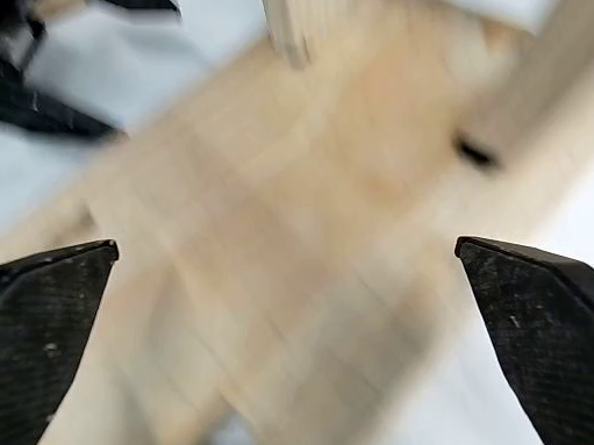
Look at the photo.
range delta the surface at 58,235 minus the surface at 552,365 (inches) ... 3
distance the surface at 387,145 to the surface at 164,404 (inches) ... 5
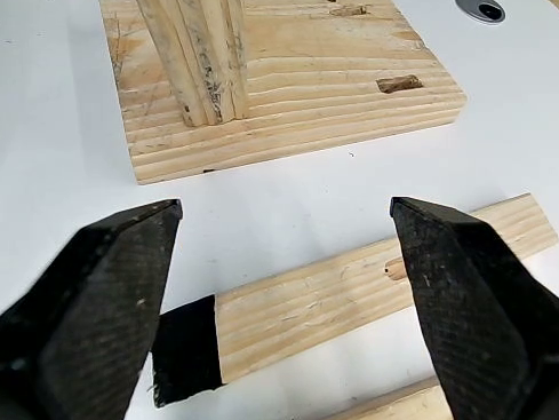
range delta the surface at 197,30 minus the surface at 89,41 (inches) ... -4
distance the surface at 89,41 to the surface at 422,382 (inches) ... 12
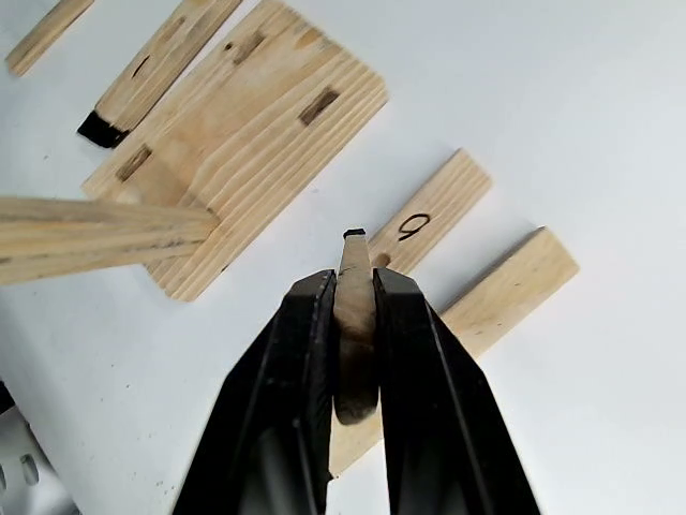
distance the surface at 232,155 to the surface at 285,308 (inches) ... 9
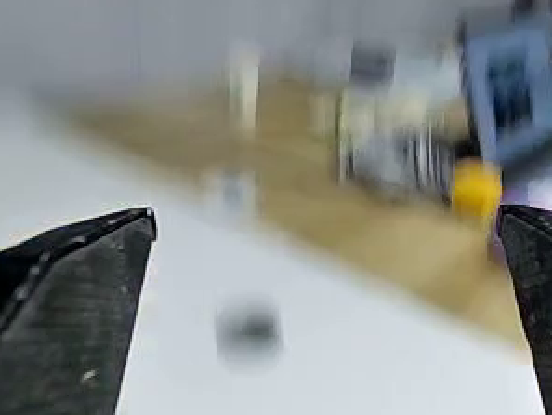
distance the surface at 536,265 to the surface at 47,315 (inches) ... 3
